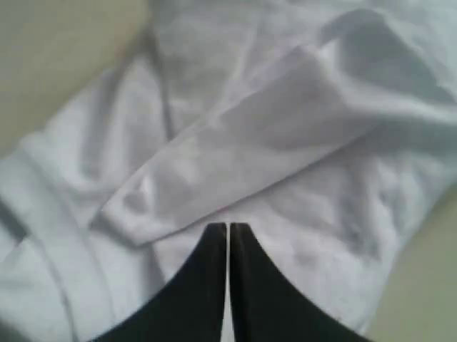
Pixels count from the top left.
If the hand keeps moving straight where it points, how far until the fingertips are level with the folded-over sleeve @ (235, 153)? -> ~8.5 cm
